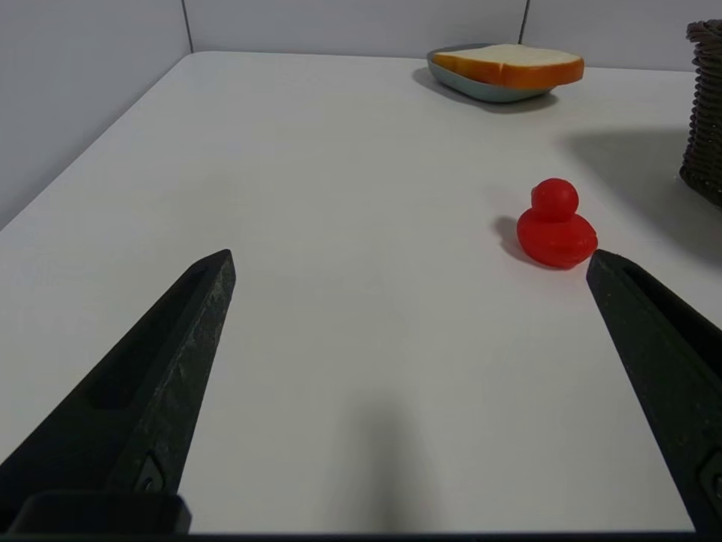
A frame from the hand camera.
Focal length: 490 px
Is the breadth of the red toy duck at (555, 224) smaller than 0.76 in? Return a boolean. false
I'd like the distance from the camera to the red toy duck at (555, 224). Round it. 12 in
